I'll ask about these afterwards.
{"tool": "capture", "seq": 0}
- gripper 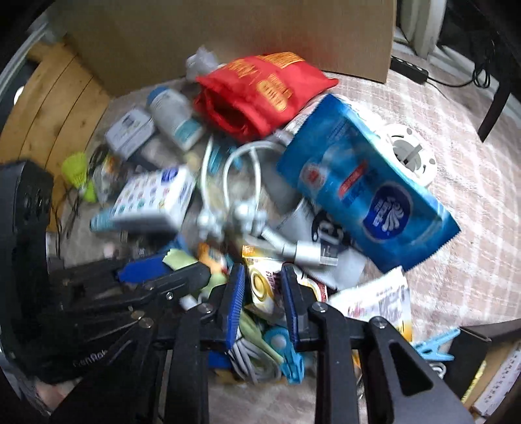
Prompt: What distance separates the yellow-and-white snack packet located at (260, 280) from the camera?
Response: 124 mm

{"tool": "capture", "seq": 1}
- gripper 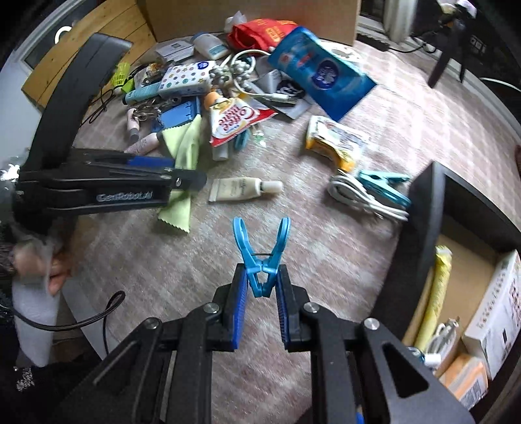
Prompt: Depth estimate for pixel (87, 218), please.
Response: 221 mm

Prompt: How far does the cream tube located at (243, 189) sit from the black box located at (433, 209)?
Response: 159 mm

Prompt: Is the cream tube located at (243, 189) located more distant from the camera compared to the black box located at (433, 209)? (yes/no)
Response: yes

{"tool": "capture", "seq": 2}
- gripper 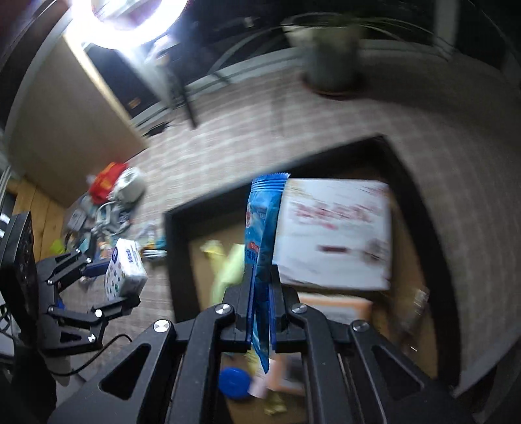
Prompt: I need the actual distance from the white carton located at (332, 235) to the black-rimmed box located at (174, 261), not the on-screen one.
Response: 193 mm

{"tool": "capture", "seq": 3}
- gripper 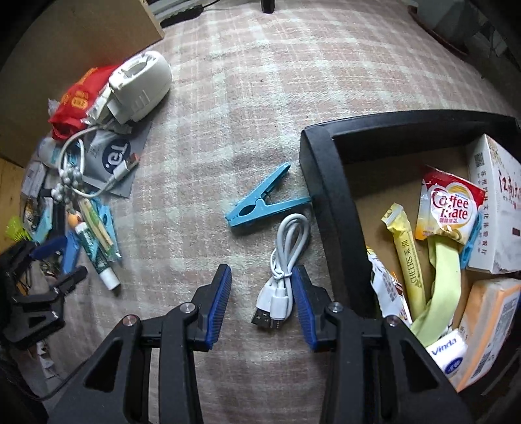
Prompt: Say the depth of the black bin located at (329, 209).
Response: 89 mm

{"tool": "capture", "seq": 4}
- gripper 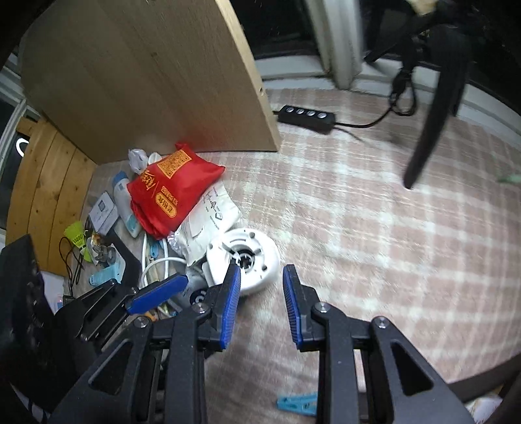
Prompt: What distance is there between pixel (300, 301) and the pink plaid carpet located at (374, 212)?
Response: 131 mm

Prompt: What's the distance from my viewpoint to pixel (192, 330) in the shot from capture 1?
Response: 63 mm

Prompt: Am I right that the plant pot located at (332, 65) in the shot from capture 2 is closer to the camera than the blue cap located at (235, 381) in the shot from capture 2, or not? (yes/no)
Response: no

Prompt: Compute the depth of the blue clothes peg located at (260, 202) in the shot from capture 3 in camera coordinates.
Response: 130 mm

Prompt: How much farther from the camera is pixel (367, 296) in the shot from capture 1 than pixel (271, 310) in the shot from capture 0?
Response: 23 mm

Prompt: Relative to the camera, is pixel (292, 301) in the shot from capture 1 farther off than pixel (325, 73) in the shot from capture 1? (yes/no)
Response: no

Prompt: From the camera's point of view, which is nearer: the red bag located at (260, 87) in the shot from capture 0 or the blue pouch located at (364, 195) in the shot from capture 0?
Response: the blue pouch

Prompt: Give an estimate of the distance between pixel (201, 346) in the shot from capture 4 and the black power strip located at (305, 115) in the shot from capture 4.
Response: 230 mm

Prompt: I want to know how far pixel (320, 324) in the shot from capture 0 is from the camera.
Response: 71 mm

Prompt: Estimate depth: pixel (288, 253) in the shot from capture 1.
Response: 163 mm

